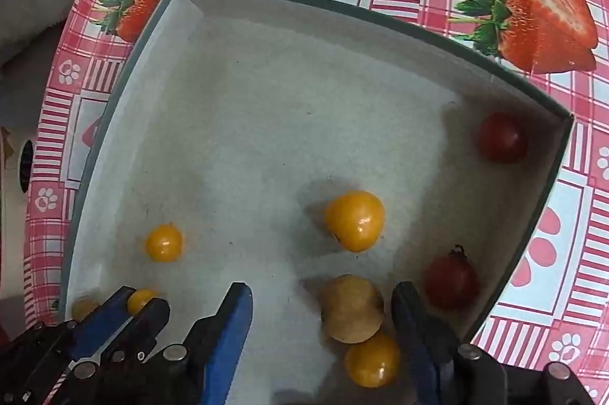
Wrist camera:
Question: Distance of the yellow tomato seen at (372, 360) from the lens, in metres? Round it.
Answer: Around 0.12 metres.

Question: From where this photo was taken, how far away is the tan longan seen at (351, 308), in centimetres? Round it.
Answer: The camera is 12 centimetres from the tan longan seen at (351, 308).

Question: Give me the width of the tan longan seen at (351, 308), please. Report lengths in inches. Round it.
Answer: I'd say 1 inch.

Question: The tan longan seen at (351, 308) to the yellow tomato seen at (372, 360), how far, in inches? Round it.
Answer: roughly 1 inch

